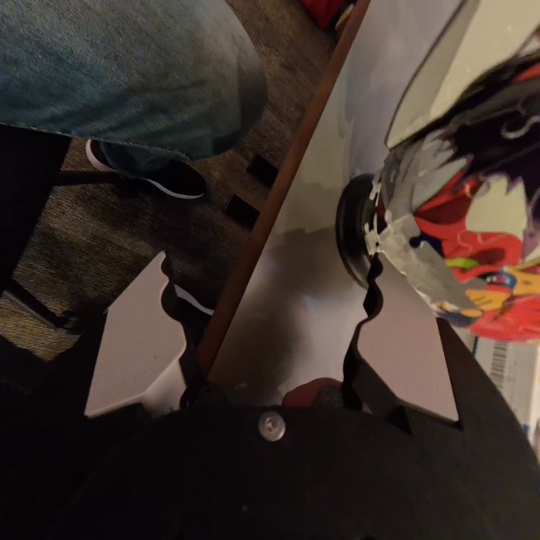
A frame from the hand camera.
Q: What's the camera depth reading for the spot at pixel (15,278)?
A: 55.6 cm
Q: Report the depth value at the spot at pixel (535,243).
A: 7.1 cm
Q: For this image, determine the depth of the spot at pixel (99,131).
A: 20.8 cm
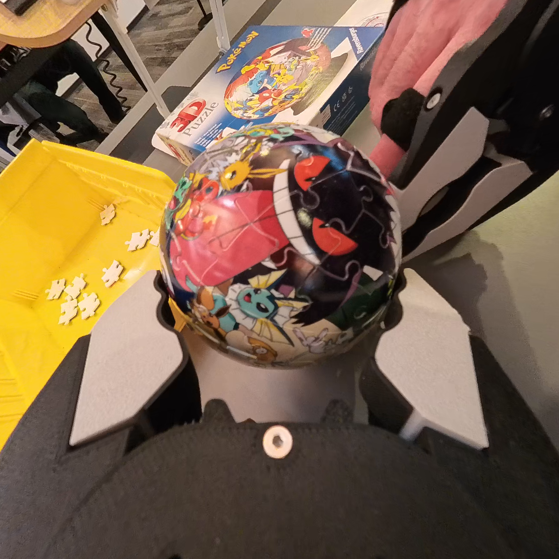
Q: What's the camera depth reading for the spot at pixel (127,261)?
A: 29.4 cm
Q: Report the depth value at the spot at pixel (91,34).
A: 254.7 cm
Q: For this image, determine the depth of the spot at pixel (54,466).
A: 4.9 cm
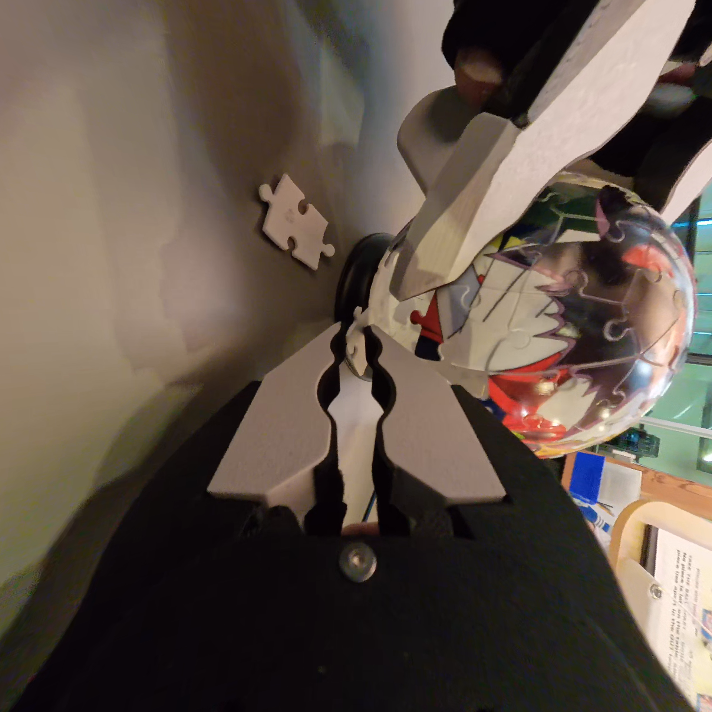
Q: What's the camera depth reading for the spot at pixel (563,183)?
A: 9.9 cm
Q: Report the depth value at the spot at pixel (314,359).
A: 10.6 cm
Q: For this image, determine the depth of the spot at pixel (114,358).
A: 8.7 cm
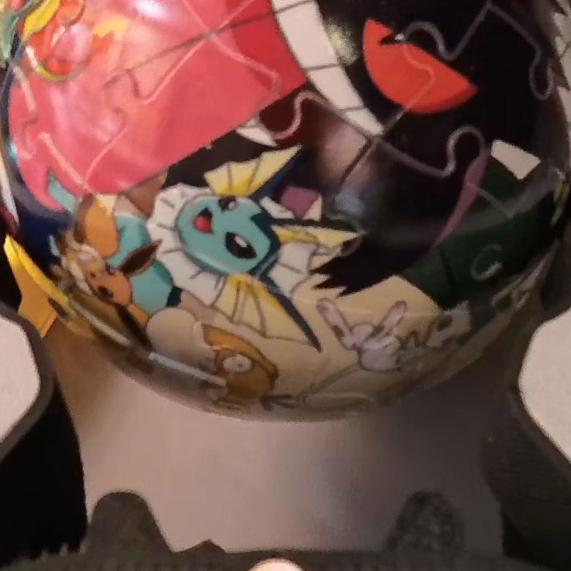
Q: What's the camera depth reading for the spot at pixel (256,268)?
A: 8.3 cm
Q: Report the depth value at the spot at pixel (41,132).
A: 8.4 cm
Q: For this image, determine the depth of the spot at pixel (9,476).
A: 6.9 cm
